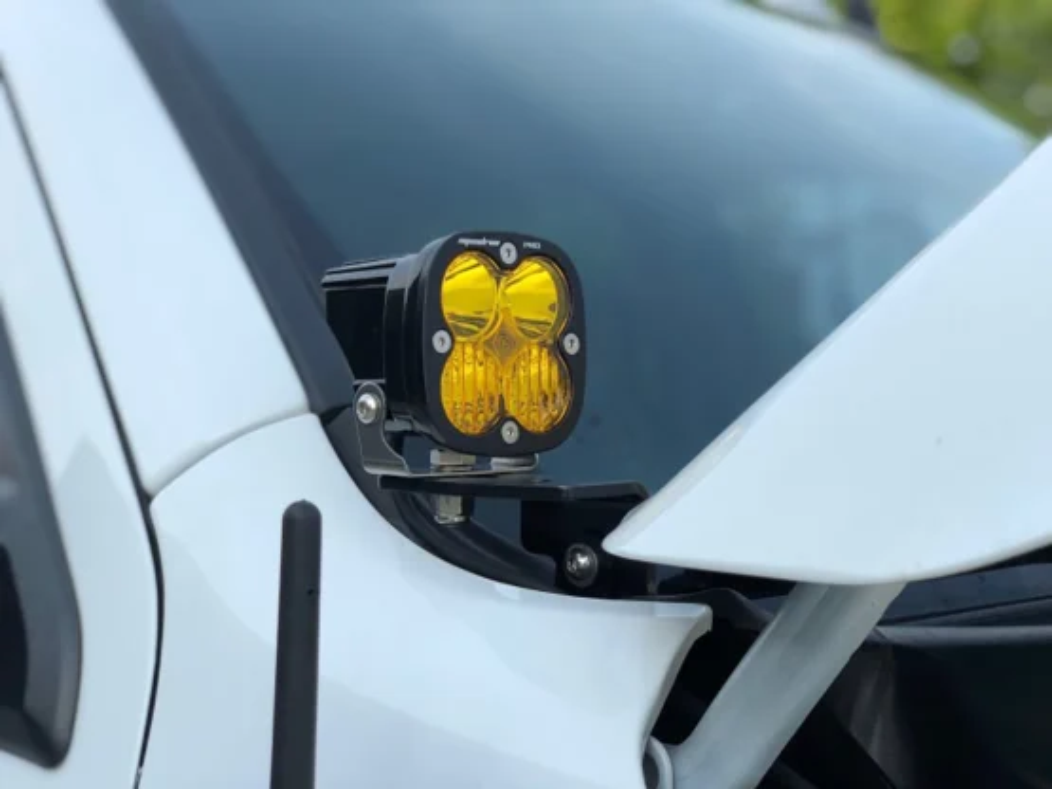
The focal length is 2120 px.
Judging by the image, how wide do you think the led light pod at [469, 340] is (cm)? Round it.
about 8 cm
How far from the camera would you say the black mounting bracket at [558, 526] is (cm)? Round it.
about 82 cm
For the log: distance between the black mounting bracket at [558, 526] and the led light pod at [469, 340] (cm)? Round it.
about 10 cm
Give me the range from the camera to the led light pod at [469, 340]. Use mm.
about 757 mm
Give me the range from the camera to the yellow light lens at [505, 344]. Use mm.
about 769 mm
